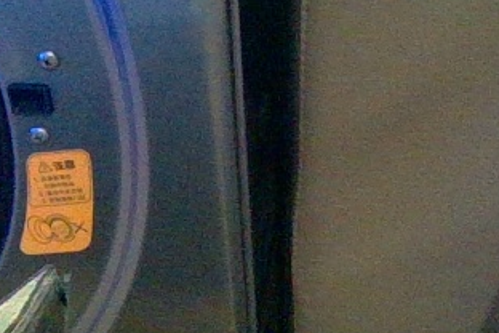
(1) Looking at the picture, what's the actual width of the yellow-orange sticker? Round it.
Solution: 3cm
